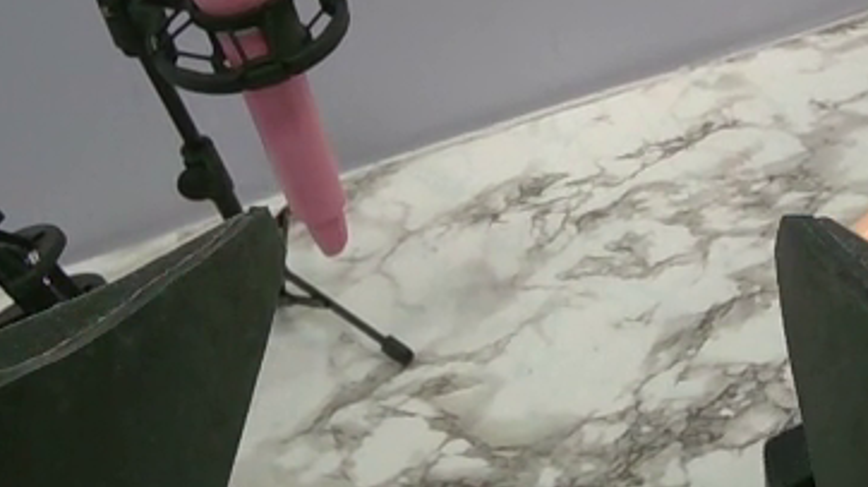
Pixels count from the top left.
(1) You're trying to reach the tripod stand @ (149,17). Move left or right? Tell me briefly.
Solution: Confirmed: left.
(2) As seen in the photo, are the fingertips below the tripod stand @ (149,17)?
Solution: Yes.
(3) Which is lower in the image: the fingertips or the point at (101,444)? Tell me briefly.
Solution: In the image, the point at (101,444) appears lower than the fingertips.
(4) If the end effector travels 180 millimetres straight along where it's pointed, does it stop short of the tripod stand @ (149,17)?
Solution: yes
